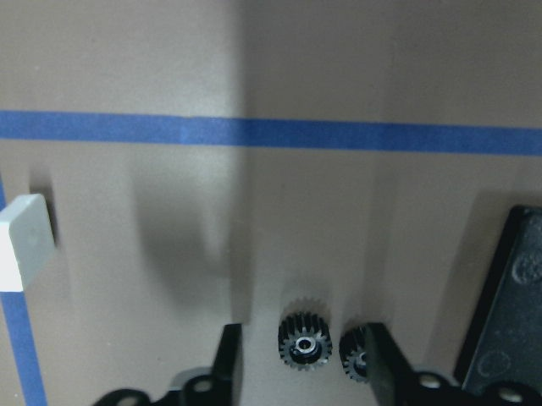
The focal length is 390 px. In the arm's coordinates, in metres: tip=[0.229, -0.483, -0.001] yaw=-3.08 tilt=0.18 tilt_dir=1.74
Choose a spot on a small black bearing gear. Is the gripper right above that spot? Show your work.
Small black bearing gear: pixel (303, 331)
Where the gripper would land: (303, 344)
Error right in the image: about -0.001 m
Error up in the image: about 0.007 m
Image right, in the arm's axes = (cos(yaw), sin(yaw)) = (cos(-3.08), sin(-3.08)) = (-0.998, -0.062)
Image up, in the arm's axes = (-sin(yaw), cos(yaw)) = (0.062, -0.998)
Move = error right * image right + error up * image up = -0.001 * (-0.998, -0.062) + 0.007 * (0.062, -0.998) = (0.001, -0.007) m
New position = tip + move = (0.229, -0.483) + (0.001, -0.007) = (0.230, -0.490) m
Distance to move = sqrt(0.001^2 + (-0.007)^2) = 0.007 m
Lined up (within 0.02 m)? 0.007 < 0.02, so yes
